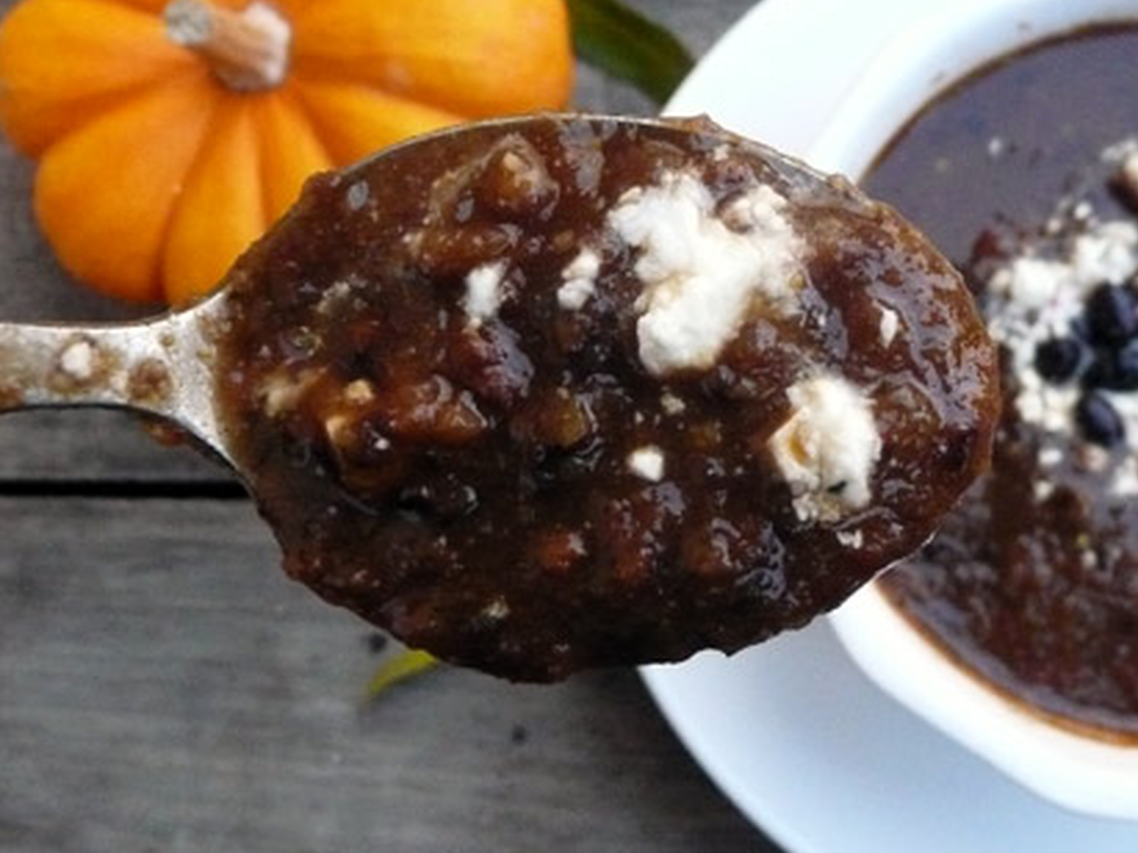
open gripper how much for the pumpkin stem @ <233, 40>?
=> 0.4 inches
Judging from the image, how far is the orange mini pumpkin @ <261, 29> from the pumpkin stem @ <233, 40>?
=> 0.2 inches
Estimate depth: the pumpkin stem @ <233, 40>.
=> 12.7 inches
